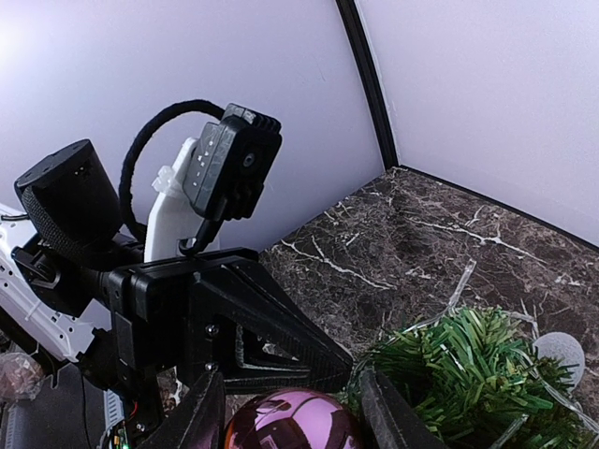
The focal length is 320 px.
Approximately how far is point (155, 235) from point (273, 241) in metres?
0.596

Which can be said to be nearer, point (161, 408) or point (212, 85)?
point (161, 408)

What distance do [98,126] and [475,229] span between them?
2.304ft

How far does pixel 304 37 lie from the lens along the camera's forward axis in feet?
1.984

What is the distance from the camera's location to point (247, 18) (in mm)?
535

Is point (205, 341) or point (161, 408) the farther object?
point (161, 408)

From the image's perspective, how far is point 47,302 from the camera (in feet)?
0.701

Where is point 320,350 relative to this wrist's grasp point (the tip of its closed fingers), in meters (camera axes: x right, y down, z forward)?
(0.012, 0.002, 0.036)

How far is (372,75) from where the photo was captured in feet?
2.256

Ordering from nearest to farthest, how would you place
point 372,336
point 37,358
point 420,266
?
point 372,336, point 420,266, point 37,358

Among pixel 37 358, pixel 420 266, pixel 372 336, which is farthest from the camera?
pixel 37 358

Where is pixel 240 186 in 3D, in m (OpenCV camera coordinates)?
(-0.025, -0.019, 0.154)

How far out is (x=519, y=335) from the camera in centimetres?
33.5

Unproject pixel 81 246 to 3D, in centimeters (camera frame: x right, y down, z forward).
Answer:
(-12.8, 1.3, 16.8)

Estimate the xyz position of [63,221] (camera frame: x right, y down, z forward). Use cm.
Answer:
(-13.4, -0.2, 15.6)

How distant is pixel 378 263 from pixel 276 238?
10.99 inches

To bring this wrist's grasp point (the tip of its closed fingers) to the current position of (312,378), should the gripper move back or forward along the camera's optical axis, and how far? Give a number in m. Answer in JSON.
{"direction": "forward", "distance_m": 0.038}

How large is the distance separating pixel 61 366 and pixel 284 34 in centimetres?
91.7

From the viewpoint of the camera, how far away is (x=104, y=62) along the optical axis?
44.6 cm

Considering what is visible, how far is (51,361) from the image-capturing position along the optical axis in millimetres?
569

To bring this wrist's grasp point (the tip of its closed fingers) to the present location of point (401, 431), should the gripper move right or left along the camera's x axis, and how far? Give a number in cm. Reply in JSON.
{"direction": "right", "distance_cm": 2.6}

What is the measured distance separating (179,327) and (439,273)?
0.440 m

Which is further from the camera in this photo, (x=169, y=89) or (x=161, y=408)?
(x=169, y=89)

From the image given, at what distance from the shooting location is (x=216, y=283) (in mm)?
141

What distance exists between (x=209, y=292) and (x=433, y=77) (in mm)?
618

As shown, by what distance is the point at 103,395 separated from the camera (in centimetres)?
48.6

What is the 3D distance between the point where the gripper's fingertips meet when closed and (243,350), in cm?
6.7
